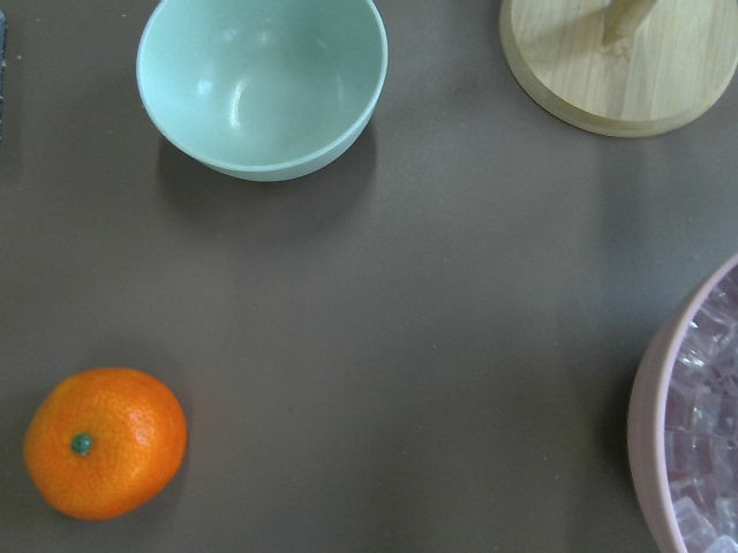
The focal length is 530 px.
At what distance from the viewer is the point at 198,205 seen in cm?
32.8

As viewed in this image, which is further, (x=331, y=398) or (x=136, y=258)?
(x=136, y=258)

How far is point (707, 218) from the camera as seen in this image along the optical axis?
31.7cm

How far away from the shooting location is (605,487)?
0.935 feet

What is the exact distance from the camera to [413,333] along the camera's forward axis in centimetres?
30.7

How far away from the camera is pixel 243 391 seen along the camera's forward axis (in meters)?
0.30

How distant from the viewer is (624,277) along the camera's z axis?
1.019ft

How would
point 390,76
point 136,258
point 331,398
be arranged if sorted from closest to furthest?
point 331,398, point 136,258, point 390,76

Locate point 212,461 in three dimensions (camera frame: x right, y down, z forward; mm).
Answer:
(-87, 103, 294)

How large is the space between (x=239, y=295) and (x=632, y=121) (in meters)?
0.26

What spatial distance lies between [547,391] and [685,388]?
0.07 meters

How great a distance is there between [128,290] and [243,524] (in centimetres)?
14.9

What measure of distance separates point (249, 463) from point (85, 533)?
9.5cm

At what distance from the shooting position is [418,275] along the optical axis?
315 millimetres

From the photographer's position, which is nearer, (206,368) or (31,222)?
(206,368)

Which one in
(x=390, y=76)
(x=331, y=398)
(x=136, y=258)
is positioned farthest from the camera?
(x=390, y=76)

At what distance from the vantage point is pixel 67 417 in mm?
248

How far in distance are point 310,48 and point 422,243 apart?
143 mm

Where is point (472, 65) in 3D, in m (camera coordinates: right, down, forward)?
(0.066, -0.136, 0.345)

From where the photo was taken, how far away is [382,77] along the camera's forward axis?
278mm

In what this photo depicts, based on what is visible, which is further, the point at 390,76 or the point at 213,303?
the point at 390,76

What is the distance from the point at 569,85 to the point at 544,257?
108mm

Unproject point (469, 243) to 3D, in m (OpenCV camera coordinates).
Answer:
(0.059, -0.019, 0.318)
